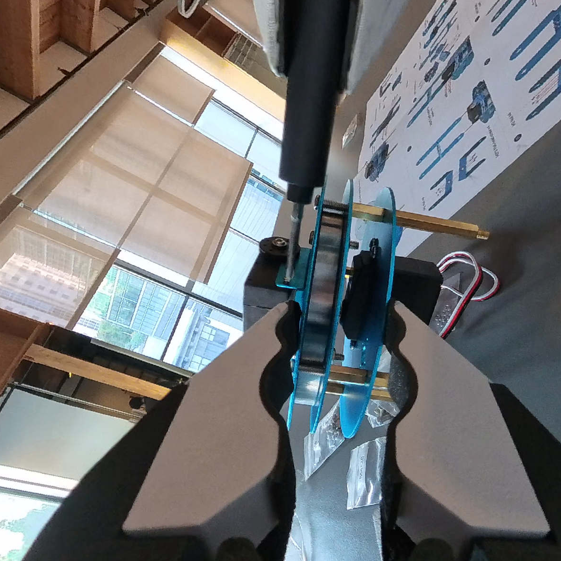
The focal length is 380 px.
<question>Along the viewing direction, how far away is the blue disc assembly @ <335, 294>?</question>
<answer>about 13.8 centimeters</answer>
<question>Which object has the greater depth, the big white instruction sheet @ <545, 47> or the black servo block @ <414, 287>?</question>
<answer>the big white instruction sheet</answer>
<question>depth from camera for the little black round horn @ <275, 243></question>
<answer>about 17.4 centimeters</answer>
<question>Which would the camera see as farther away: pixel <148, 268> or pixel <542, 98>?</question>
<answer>pixel <148, 268></answer>
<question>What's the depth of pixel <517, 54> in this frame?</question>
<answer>about 27.0 centimeters</answer>
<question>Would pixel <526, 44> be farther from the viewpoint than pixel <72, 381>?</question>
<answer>no</answer>
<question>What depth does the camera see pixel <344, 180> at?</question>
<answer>about 56.8 centimeters</answer>
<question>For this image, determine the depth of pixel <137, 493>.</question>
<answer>about 6.9 centimeters</answer>
